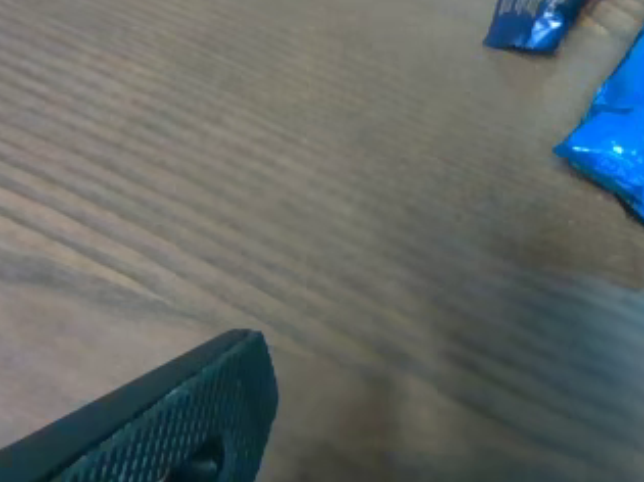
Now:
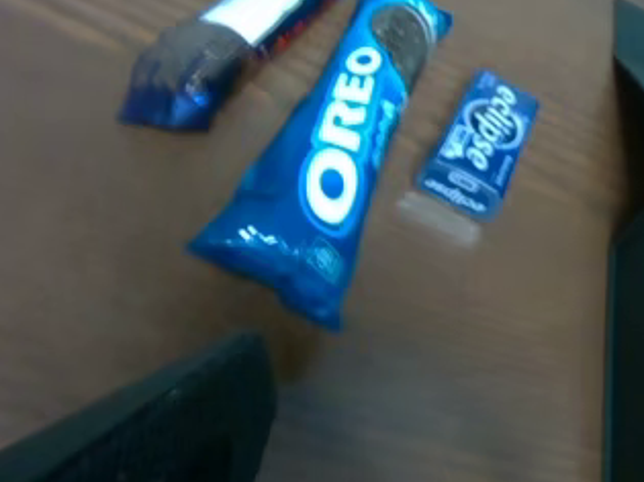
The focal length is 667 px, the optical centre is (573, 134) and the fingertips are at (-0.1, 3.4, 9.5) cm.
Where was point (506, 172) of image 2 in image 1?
out of view
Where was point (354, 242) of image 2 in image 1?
out of view
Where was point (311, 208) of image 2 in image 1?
out of view
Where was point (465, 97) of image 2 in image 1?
out of view
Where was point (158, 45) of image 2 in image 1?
out of view
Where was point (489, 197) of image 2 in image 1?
out of view
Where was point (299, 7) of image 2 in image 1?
out of view
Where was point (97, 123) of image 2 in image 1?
[468, 46]
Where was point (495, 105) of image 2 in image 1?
out of view
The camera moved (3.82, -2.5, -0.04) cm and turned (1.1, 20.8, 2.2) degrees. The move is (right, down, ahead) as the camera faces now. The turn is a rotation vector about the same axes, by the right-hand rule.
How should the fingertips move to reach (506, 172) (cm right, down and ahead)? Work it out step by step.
Same point in image 1: out of view, so can't triangulate
Estimated depth: about 30.9 cm
Right of the camera = (x - centre x) * depth / focal length = (506 - 573) * 30.9 / 667 = -3.1 cm
Down from the camera = (y - centre y) * depth / focal length = (172 - 134) * 30.9 / 667 = 1.8 cm
From the fingertips = (right, down, depth) - fingertips = (-3.1, 1.8, 30.9) - (-0.1, 3.4, 9.5) = (-3.0, -1.6, 21.4) cm
Would closing now pinch that exact spot? no
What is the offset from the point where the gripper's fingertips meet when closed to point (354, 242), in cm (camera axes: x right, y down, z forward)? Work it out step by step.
Same point in image 1: out of view, so can't triangulate
Estimated depth: about 24.8 cm
Right of the camera = (x - centre x) * depth / focal length = (354 - 573) * 24.8 / 667 = -8.1 cm
Down from the camera = (y - centre y) * depth / focal length = (242 - 134) * 24.8 / 667 = 4.0 cm
From the fingertips = (right, down, depth) - fingertips = (-8.1, 4.0, 24.8) - (-0.1, 3.4, 9.5) = (-8.0, 0.6, 15.3) cm
Would closing now pinch that exact spot? no
